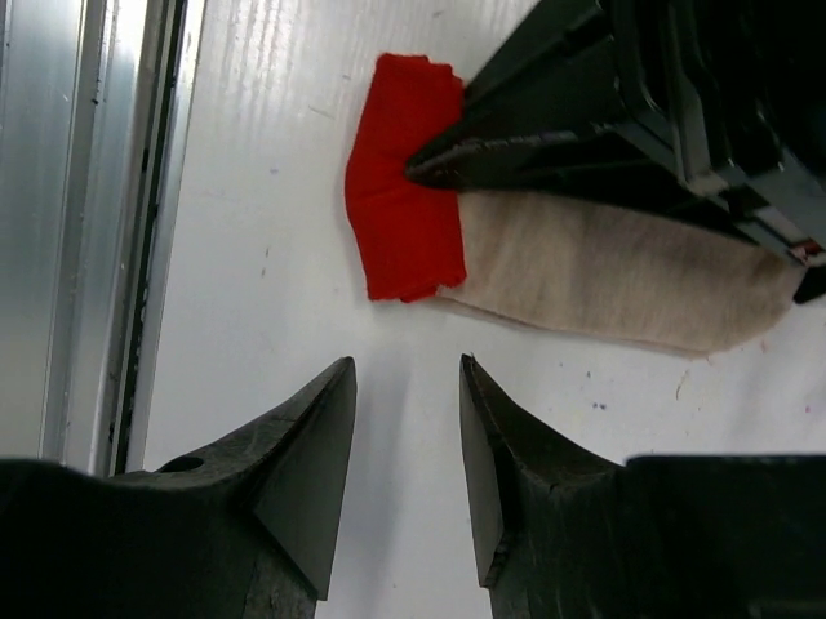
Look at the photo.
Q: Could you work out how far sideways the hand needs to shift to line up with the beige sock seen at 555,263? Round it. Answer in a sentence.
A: Centering the tool tip on the beige sock seen at 555,263 calls for a sideways translation of 6 cm to the right.
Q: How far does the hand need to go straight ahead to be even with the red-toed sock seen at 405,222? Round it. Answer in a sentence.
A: The remaining forward travel before the fingers are even with the red-toed sock seen at 405,222 is 5 cm.
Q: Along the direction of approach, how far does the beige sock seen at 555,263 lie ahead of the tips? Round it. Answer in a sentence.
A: To be level with the beige sock seen at 555,263, the gripper must still advance 6 cm.
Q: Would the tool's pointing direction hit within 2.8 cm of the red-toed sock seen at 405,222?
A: Yes
